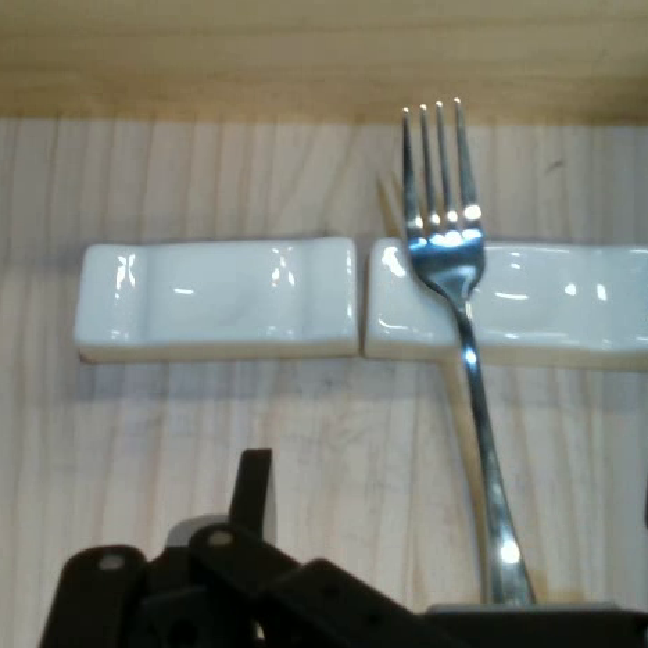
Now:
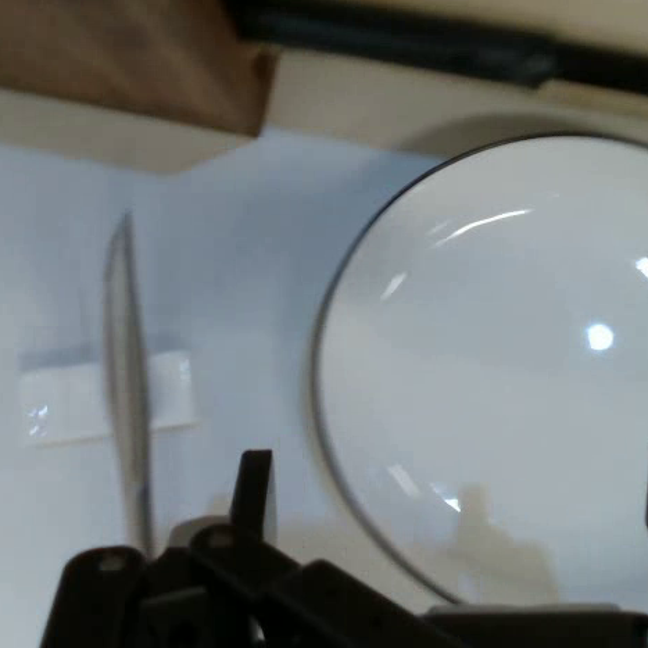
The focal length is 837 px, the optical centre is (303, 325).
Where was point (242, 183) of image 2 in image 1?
out of view
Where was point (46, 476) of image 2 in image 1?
out of view
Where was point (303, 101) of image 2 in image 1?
out of view
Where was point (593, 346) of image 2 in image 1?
out of view
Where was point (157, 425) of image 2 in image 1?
out of view
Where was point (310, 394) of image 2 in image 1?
out of view
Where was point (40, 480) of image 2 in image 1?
out of view
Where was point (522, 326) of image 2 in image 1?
out of view
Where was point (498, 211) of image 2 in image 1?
out of view
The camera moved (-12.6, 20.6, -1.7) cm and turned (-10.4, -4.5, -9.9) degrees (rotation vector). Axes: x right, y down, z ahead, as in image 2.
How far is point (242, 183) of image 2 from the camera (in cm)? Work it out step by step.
In image 1: out of view, so can't triangulate
Depth by eye ~ 36.1 cm
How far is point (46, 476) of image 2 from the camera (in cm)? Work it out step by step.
In image 1: out of view, so can't triangulate
Depth by eye ~ 35.6 cm
